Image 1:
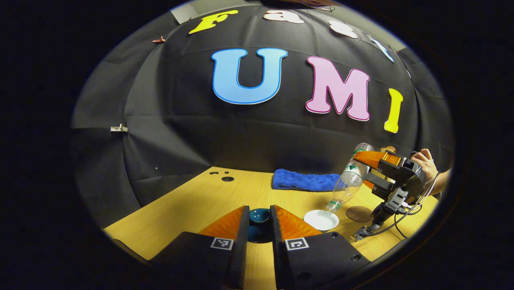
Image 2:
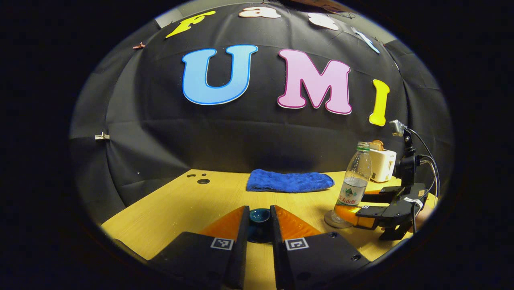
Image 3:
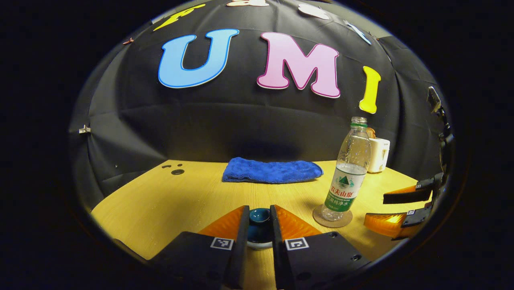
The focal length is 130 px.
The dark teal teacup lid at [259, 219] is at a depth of 118 millimeters.
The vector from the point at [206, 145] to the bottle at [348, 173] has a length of 502 millimeters.
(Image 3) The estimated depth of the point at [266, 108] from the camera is 459 millimeters.
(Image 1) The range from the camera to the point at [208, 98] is 496 millimeters.
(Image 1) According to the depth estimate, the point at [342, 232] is 190 millimeters from the camera.
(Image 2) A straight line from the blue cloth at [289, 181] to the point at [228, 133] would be 345 millimeters long.
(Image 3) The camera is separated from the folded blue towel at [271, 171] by 474 millimeters.
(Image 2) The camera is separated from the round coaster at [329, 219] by 251 millimeters.
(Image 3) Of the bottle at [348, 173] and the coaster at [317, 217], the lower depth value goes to the bottle.
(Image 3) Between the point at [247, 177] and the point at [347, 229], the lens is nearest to the point at [347, 229].
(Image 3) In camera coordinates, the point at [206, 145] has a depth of 509 millimeters.
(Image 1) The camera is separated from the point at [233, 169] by 678 millimeters.
